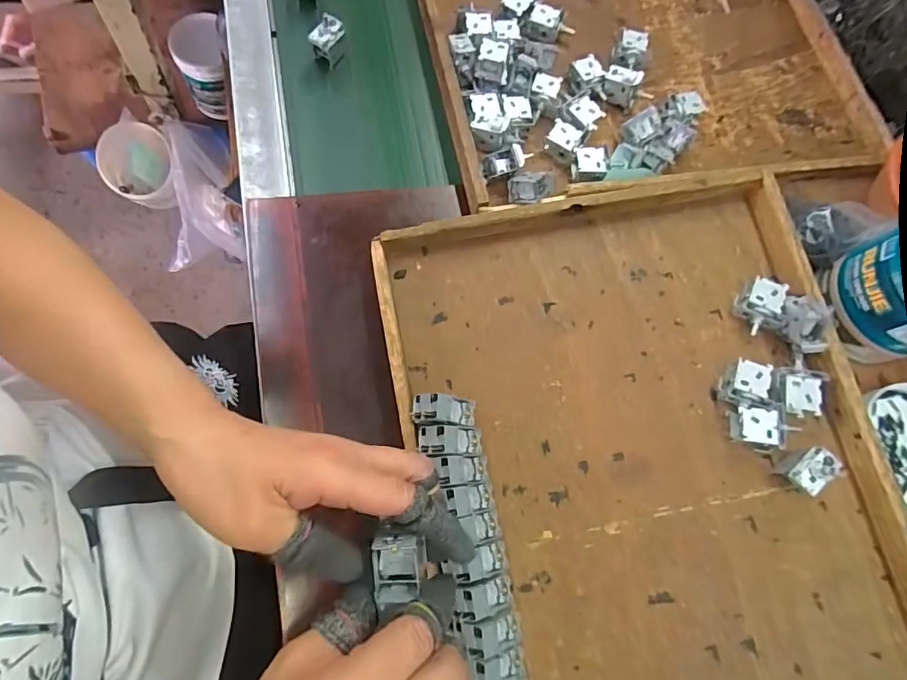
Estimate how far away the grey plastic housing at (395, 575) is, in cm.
26.4
